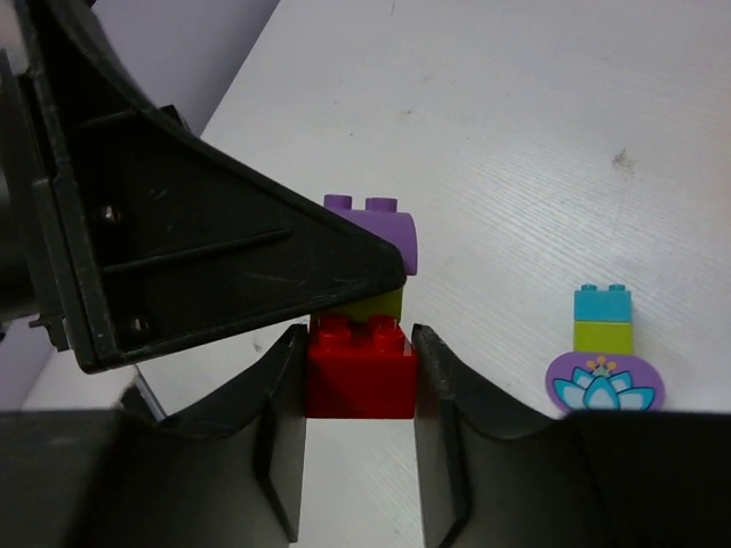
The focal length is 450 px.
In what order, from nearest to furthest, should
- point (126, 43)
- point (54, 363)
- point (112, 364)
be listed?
point (112, 364) → point (126, 43) → point (54, 363)

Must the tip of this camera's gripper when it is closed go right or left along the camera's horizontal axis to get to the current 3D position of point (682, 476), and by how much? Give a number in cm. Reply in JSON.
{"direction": "right", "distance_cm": 2.2}

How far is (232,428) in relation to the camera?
67mm

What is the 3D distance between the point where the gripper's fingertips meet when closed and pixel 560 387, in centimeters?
18.1

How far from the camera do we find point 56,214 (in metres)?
0.107

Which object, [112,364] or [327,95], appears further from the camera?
[327,95]

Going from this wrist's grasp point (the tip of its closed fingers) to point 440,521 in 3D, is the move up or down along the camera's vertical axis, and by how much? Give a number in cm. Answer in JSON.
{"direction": "down", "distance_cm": 2.8}

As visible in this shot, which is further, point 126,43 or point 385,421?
point 126,43

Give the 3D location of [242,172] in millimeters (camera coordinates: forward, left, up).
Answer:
(121, 32, 27)

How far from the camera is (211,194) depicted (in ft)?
0.398

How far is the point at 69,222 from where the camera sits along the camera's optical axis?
0.107m

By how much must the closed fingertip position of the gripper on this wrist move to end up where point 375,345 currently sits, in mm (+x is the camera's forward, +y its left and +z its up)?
(-20, -4, 0)

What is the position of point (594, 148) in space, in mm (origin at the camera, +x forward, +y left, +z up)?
(326, -170, 90)

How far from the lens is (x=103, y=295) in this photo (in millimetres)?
108

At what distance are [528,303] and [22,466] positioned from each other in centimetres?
32.7

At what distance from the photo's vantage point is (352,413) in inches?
4.96

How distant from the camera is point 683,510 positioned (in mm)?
29

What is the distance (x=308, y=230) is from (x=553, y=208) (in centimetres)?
26.0

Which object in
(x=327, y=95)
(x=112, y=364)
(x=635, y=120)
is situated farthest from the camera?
(x=327, y=95)

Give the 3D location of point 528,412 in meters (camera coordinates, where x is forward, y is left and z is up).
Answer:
(0.077, -0.029, -0.024)

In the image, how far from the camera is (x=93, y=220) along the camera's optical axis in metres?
0.109

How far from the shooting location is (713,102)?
0.963 feet

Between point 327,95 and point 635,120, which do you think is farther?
point 327,95

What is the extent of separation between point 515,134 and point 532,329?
0.518 feet

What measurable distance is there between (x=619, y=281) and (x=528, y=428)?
277mm

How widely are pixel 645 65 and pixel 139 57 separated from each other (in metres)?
0.544

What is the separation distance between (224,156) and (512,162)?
291 millimetres
